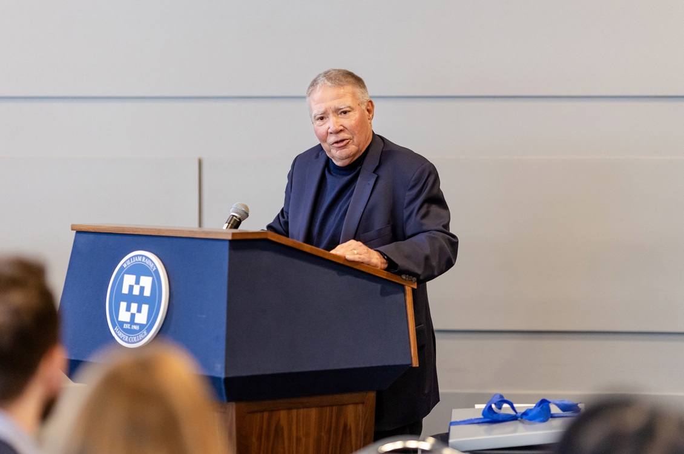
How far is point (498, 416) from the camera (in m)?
5.024
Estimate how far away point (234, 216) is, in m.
5.188
